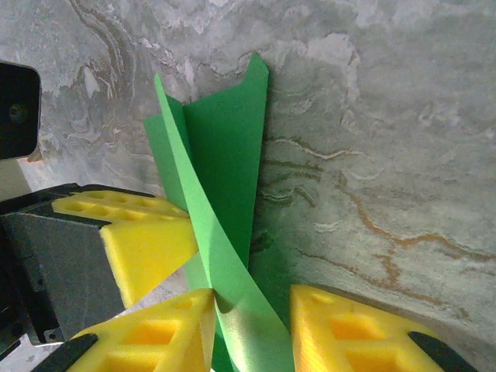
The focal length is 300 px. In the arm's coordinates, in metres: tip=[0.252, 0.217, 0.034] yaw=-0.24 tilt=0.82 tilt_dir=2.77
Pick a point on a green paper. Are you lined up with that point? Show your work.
Green paper: at (257, 339)
Where the gripper would land, going straight down: (257, 297)
Offset right in the picture ≈ -0.001 m
Offset up in the picture ≈ -0.018 m
Picture right, in the arm's axes = (cos(yaw), sin(yaw)) = (cos(-0.24), sin(-0.24)) = (0.971, -0.238)
Picture up, in the arm's axes = (-sin(yaw), cos(yaw)) = (0.238, 0.971)
Move = offset right × picture right + offset up × picture up = -0.001 × (0.971, -0.238) + (-0.018) × (0.238, 0.971) = (-0.005, -0.017) m
New position = tip + move = (0.252, 0.217) + (-0.005, -0.017) = (0.247, 0.200) m
Length of the move = √((-0.005)² + (-0.017)²) = 0.018 m
Lined up (within 0.02 m)? 0.018 < 0.02, so yes
